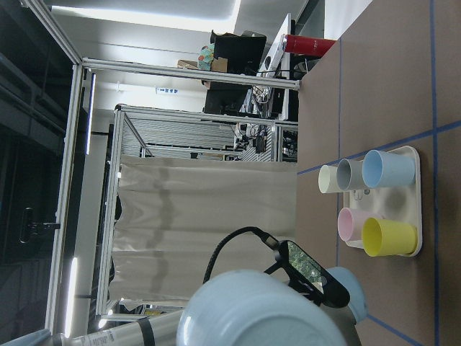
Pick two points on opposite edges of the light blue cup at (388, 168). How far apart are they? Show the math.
Actual size ≈ 6.4 cm
Opposite edges: (388, 153), (388, 186)
Size in pixels = 186 - 153 = 33 px
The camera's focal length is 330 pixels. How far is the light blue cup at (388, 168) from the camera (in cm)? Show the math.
Distance from the camera = focal length * actual size / size in pixels = 330 * 6.4 / 33 = 64.0 cm
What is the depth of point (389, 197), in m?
0.743
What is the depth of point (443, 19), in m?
0.612
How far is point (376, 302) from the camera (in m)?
0.764
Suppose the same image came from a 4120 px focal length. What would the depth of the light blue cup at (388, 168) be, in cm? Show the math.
Distance from the camera = focal length * actual size / size in pixels = 4120 * 6.4 / 33 = 799.0 cm
